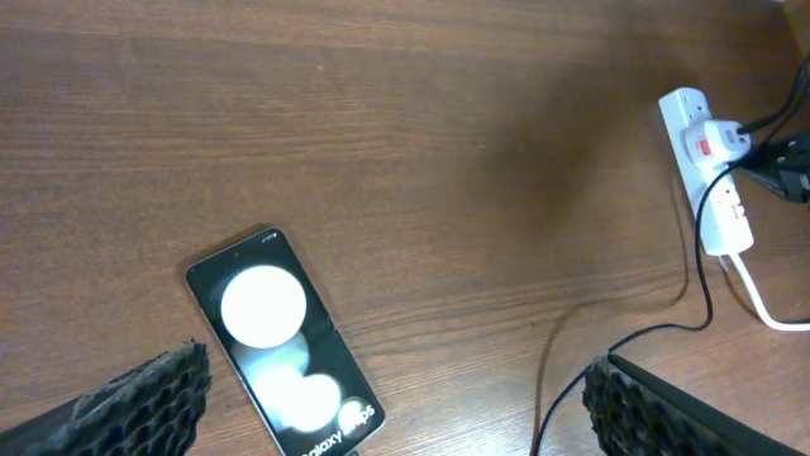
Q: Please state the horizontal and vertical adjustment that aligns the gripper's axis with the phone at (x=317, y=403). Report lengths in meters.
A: left 0.061 meters / down 0.161 meters
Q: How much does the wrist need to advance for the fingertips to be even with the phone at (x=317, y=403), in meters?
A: 0.131 meters
